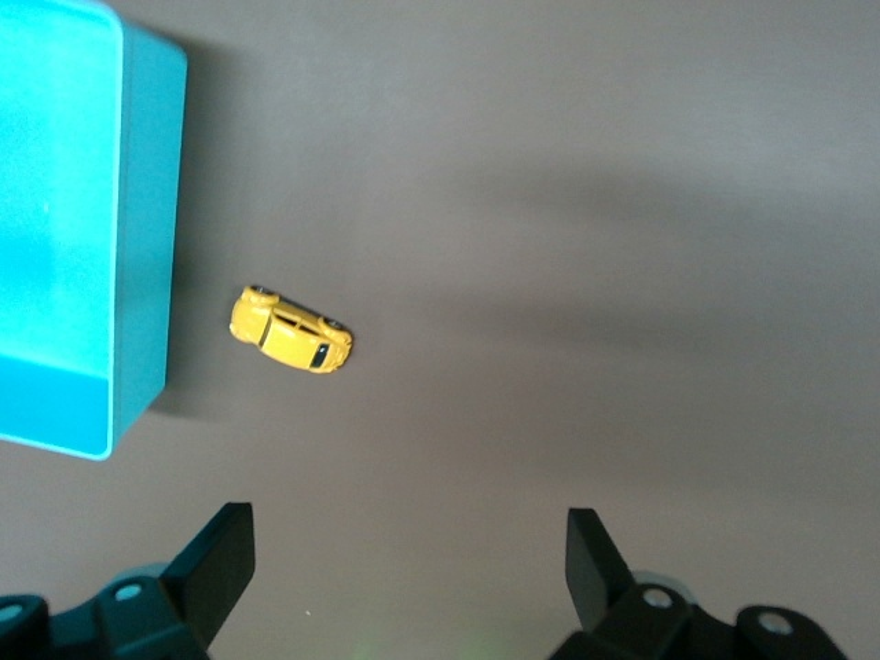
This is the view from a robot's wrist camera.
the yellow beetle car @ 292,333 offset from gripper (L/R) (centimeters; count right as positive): -12
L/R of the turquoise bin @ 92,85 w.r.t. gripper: left
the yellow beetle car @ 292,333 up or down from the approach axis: up
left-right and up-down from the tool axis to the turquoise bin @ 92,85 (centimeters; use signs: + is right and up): (-27, 24)
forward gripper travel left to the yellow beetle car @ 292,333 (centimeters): 30
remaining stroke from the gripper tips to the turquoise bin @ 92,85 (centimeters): 27
